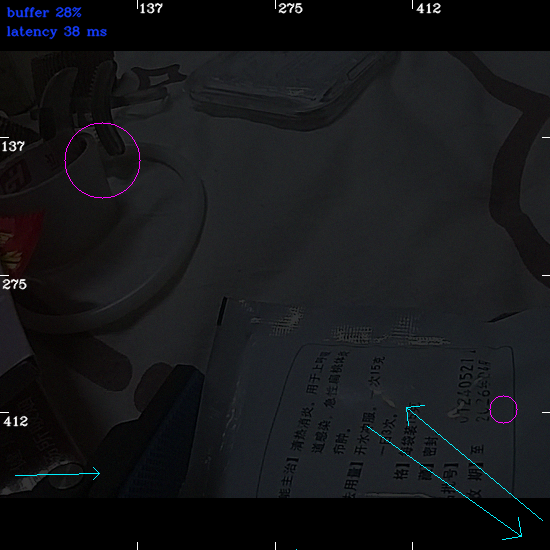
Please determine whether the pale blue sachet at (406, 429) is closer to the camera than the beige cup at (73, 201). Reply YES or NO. YES
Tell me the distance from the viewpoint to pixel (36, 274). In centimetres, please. 15.0 centimeters
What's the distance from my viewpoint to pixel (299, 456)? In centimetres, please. 9.9 centimeters
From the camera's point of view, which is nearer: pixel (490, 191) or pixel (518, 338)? Pixel (518, 338)
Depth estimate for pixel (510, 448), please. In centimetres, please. 8.5 centimeters
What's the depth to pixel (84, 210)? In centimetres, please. 15.1 centimeters
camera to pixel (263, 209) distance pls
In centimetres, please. 15.4 centimeters
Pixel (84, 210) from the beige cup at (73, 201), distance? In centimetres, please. 0.5 centimeters
